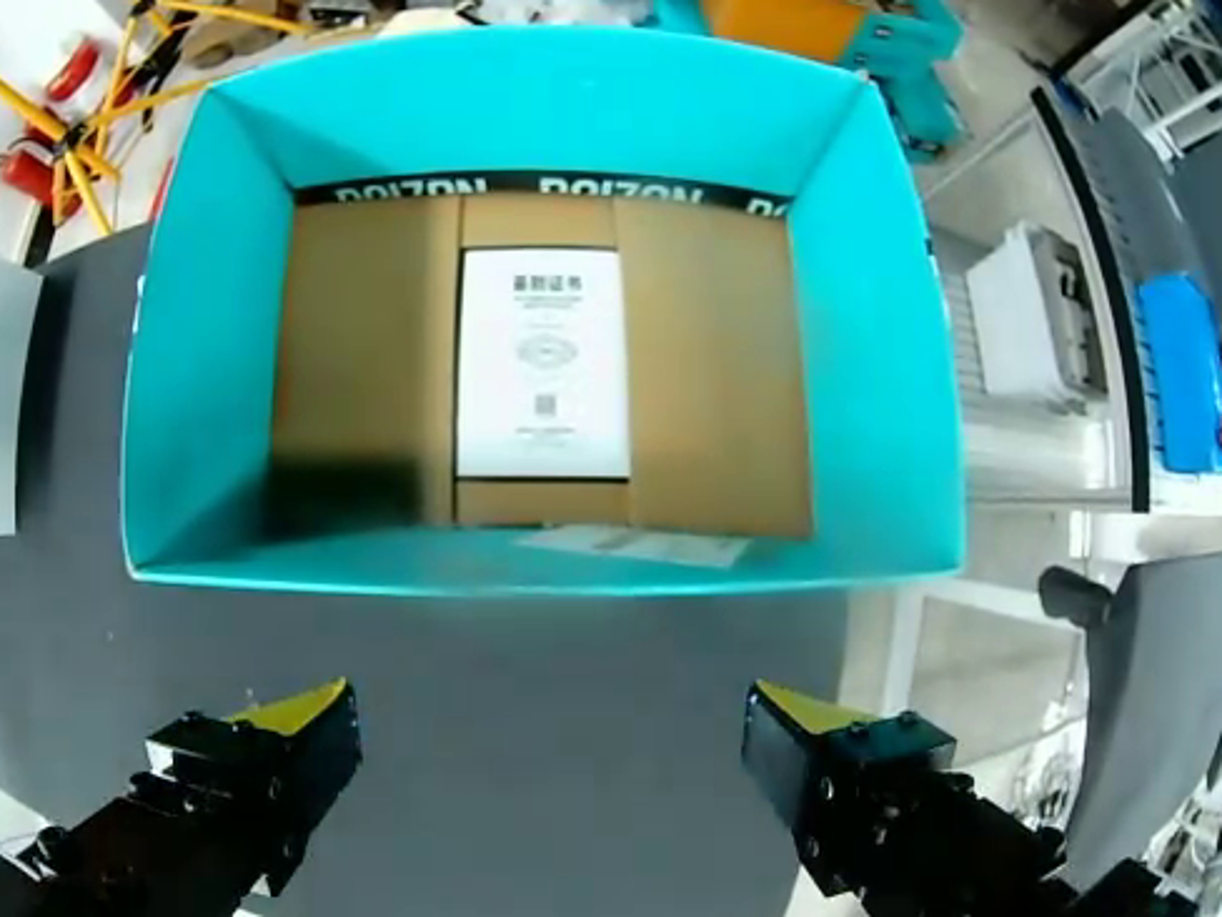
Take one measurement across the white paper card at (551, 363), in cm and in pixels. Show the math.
Physical size ≈ 11.1 cm
Edges: (459, 363), (624, 363)
Apparent size = 624 - 459 = 165 px
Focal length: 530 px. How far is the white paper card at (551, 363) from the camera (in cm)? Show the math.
Distance from the camera = focal length · physical size / apparent size = 530 · 11.1 / 165 = 35.7 cm
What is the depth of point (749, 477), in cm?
34.4
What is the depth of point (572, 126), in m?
0.271
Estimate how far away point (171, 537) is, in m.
0.223
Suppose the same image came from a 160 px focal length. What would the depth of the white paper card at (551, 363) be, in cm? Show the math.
Distance from the camera = focal length · physical size / apparent size = 160 · 11.1 / 165 = 10.8 cm
